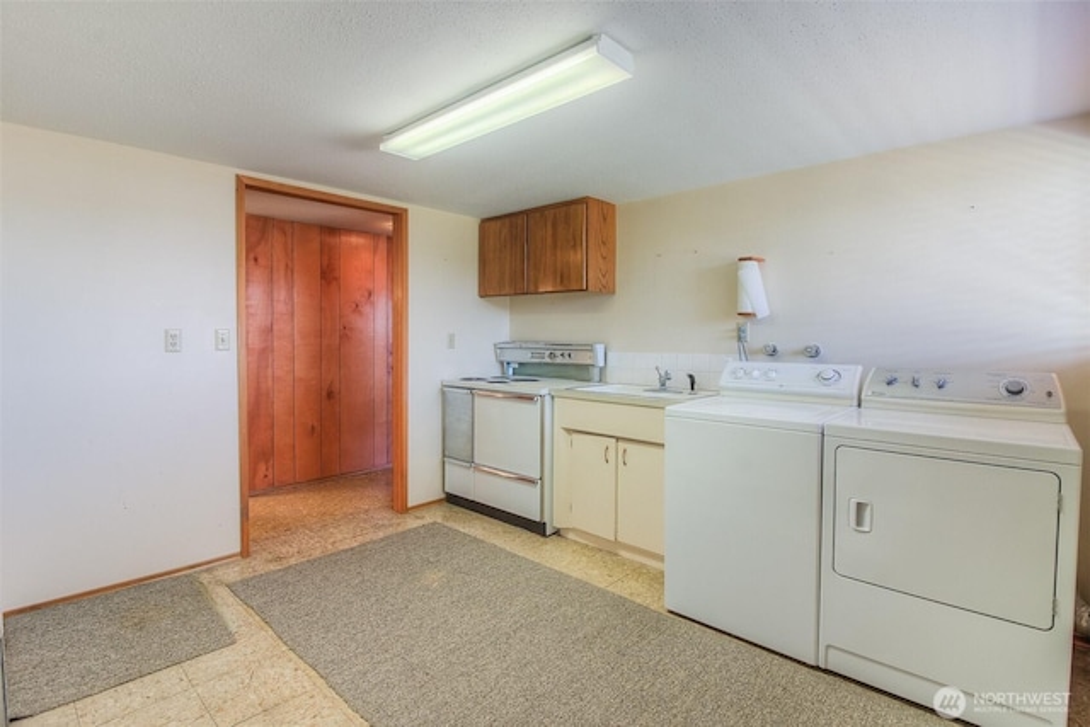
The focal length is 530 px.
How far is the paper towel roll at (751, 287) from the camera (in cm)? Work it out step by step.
Opposite edges: (753, 256), (753, 317)
True span ≈ 33.0 cm
Span in the image = 317 - 256 = 61 px
Distance = focal length * true span / span in the image = 530 * 33.0 / 61 = 286.7 cm
